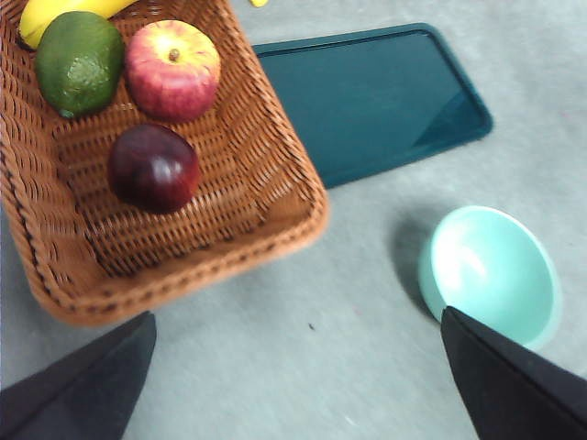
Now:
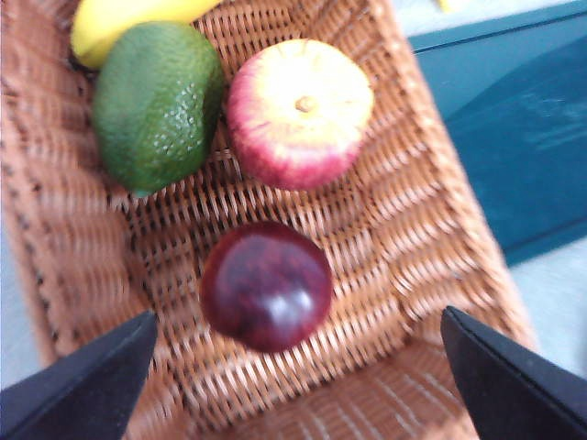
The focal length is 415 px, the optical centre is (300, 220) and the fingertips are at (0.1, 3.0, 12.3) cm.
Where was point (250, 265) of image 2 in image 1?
[138, 139]
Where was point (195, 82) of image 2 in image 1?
[103, 42]
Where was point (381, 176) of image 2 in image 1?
[236, 117]
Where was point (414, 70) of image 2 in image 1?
[247, 46]
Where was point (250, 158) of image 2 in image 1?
[139, 85]
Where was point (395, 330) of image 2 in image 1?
[253, 219]
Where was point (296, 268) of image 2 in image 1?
[170, 144]
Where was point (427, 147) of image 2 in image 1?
[258, 89]
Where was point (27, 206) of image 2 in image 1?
out of view
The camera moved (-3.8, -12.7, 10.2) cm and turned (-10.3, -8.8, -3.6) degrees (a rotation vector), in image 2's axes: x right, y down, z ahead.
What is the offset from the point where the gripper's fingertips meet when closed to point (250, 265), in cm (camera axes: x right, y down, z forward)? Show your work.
Match in image 1: (138, 139)
Lens distortion: small
Corrected for the turn = (138, 139) rotated by (10.3, 8.8, 3.6) degrees = (209, 55)
Disparity in y = 55 - 265 = -210 px
Pixels from centre = 55 - 220 = -165 px
Depth = (focal length * move down - pixels from centre * move ahead) / disparity = (415 * (-12.7) - (-165) * 10.2) / (-210) = (-5270.5 - (-1683)) / (-210) = -3587.5 / (-210) = 17.1 cm
Right of the camera = (x - centre x) * depth / focal length = (250 - 300) * 17.1 / 415 = -2.1 cm
Down from the camera = (y - centre y) * depth / focal length = (265 - 220) * 17.1 / 415 = 1.9 cm
Offset = (right, down, depth) - fingertips = (-2.1, 1.9, 17.1) - (0.1, 3.0, 12.3) = (-2.2, -1.1, 4.8) cm
Between the fingers? no
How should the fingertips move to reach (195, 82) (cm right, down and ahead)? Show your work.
Match in image 1: (103, 42)
Lens distortion: small
Corrected for the turn = (103, 42) rotated by (10.3, 8.8, 3.6) degrees = (175, -52)
Disparity in y = -52 - 82 = -134 px
Pixels from centre = -52 - 220 = -272 px
Depth = (focal length * move down - pixels from centre * move ahead) / disparity = (415 * (-12.7) - (-272) * 10.2) / (-134) = (-5270.5 - (-2774.4)) / (-134) = -2496.1 / (-134) = 18.6 cm
Right of the camera = (x - centre x) * depth / focal length = (195 - 300) * 18.6 / 415 = -4.7 cm
Down from the camera = (y - centre y) * depth / focal length = (82 - 220) * 18.6 / 415 = -6.2 cm
Offset = (right, down, depth) - fingertips = (-4.7, -6.2, 18.6) - (0.1, 3.0, 12.3) = (-4.8, -9.2, 6.3) cm
Between the fingers? no
